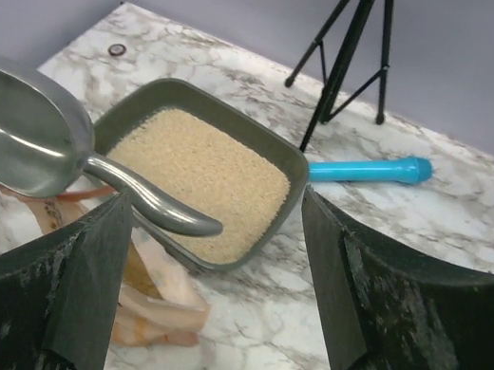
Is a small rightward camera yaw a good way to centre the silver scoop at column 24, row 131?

No.

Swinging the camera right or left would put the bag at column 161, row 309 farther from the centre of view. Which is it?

Right.

